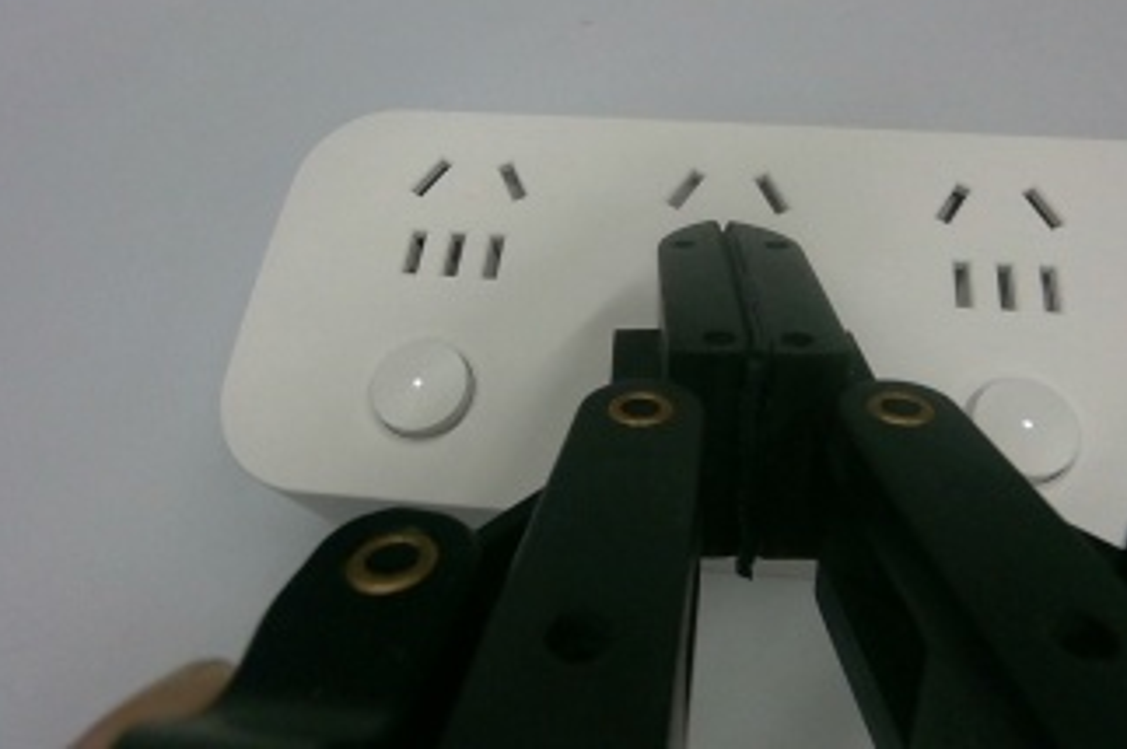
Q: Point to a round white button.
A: <421, 386>
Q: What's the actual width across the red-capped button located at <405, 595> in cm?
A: Not in frame
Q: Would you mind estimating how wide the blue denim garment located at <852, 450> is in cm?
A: No blue denim garment visible
